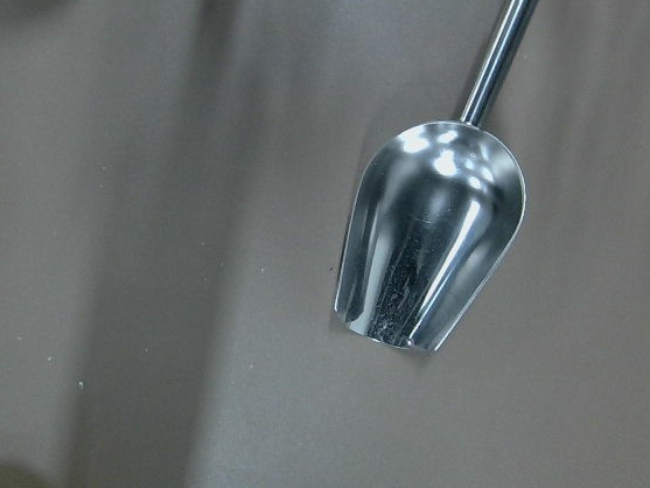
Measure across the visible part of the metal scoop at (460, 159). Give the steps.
Physical size ≈ 7.8 cm
Edges: (412, 128), (524, 200)
Apparent size = √((524 − 412)² + (200 − 128)²) = 133 px
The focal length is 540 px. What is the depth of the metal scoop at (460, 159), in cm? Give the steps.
Depth = focal length × physical size / apparent size = 540 × 7.8 / 133 = 31.7 cm
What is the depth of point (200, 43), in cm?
36.0
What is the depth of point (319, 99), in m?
0.360
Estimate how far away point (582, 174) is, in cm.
35.8
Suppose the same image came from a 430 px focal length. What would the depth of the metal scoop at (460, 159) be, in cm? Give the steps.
Depth = focal length × physical size / apparent size = 430 × 7.8 / 133 = 25.2 cm
